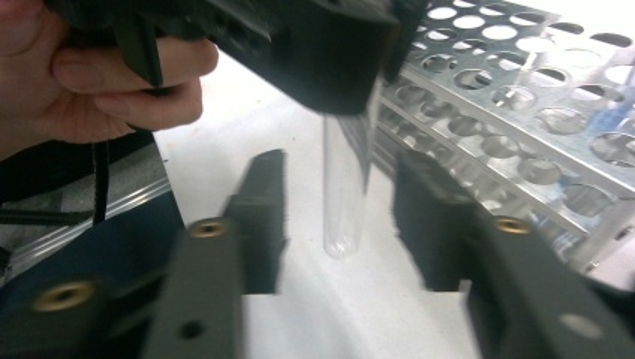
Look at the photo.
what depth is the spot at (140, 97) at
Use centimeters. ~14.2cm
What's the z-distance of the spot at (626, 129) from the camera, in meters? ~0.127m
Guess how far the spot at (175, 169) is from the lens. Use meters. ~0.278m
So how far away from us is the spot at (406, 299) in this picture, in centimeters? ~17.0cm
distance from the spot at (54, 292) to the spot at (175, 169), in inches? ~9.2in
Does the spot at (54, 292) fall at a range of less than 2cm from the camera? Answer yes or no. no
